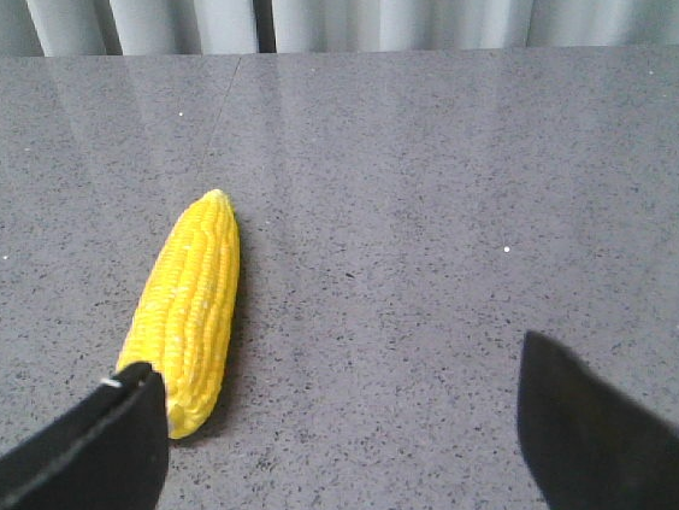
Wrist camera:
Could you check if pixel (x=511, y=353) is closer to the camera than 20 in?
=> yes
Could you check if pixel (x=324, y=303) is closer to the camera than 20 in?
=> yes
Could you check if pixel (x=208, y=440) is closer to the camera than 20 in?
=> yes
